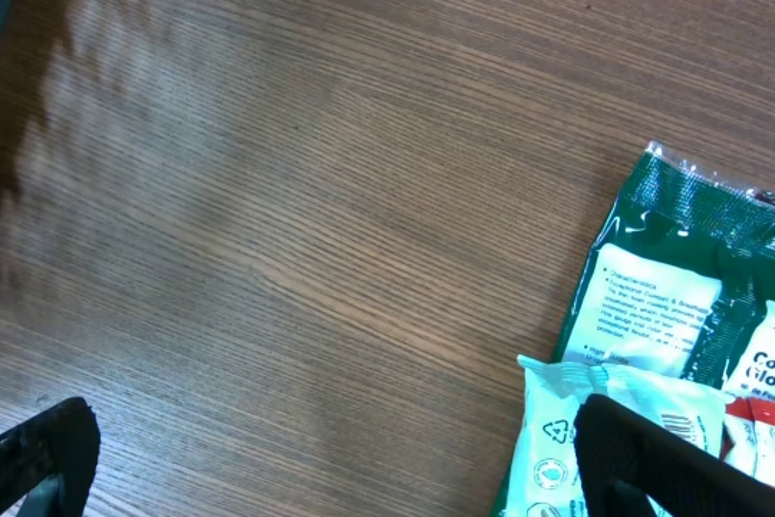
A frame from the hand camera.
Question: Hey, is the green packet located at (688, 285) off to the left of your fingertips? (yes/no)
Answer: No

Question: In this frame, does nudging the gripper right put more distance between it and the package located at (680, 404)? (yes/no)
Answer: No

Question: Down or up in the picture: which way must the green packet located at (688, 285) go to end up at the package located at (680, 404)?
Answer: down

